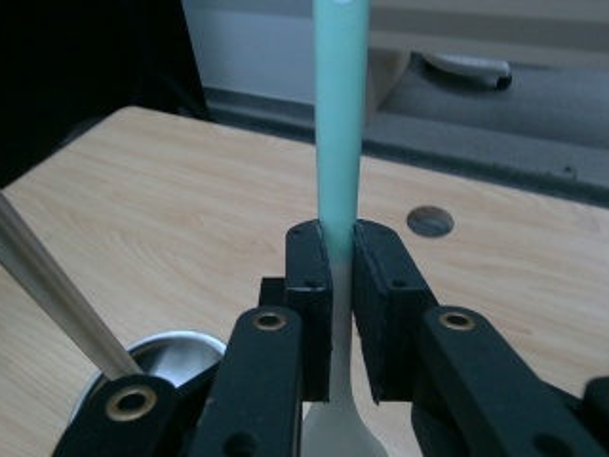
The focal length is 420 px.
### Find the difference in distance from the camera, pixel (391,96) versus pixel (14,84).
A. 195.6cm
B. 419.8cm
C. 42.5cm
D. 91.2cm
C

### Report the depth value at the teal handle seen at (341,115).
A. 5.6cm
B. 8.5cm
B

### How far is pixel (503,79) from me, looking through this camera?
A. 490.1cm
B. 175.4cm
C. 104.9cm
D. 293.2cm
B

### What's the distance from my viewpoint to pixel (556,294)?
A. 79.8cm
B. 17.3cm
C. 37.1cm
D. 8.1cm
C

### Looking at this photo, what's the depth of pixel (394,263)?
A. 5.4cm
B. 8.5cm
B

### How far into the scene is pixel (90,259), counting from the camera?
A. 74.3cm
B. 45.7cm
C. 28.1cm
B

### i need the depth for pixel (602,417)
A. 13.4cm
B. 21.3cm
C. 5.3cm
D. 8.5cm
C

